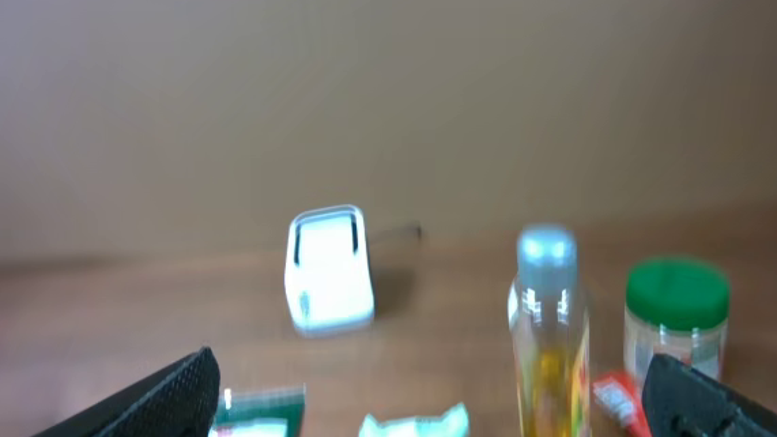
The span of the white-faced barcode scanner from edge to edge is 3.4 in.
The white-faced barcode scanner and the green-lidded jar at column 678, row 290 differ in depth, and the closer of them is the green-lidded jar.
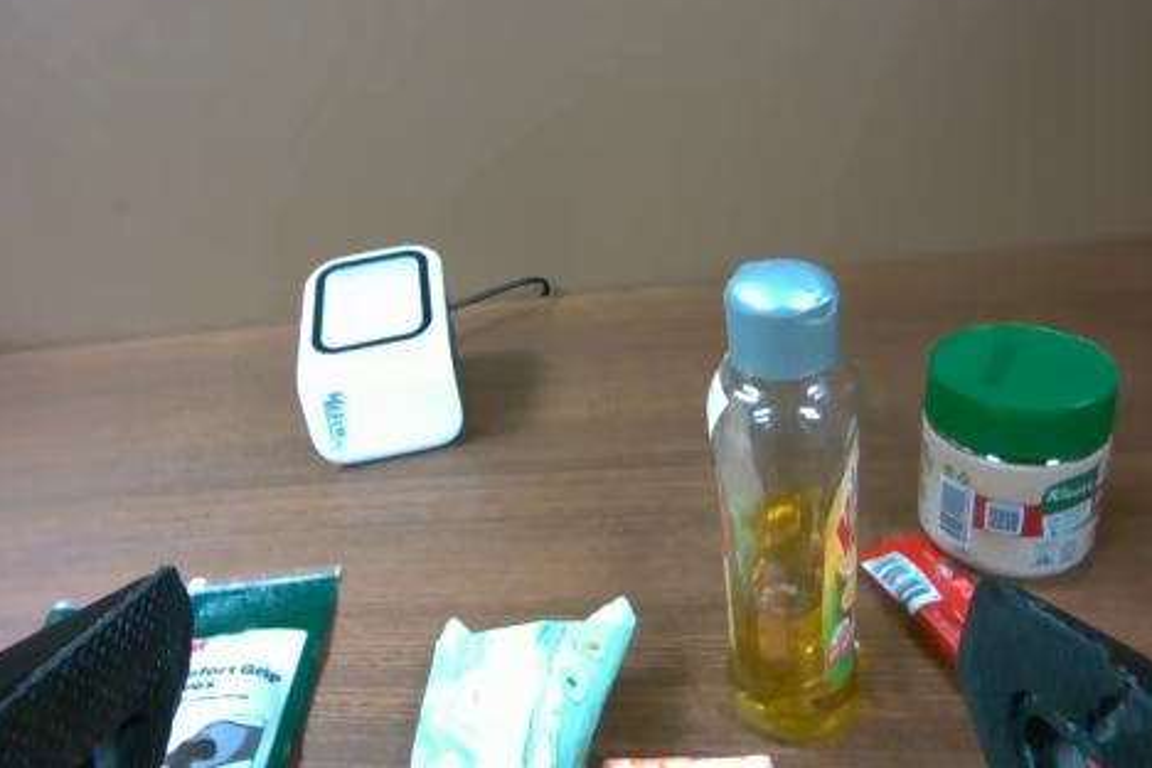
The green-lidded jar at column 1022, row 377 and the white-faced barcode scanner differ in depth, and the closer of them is the green-lidded jar.
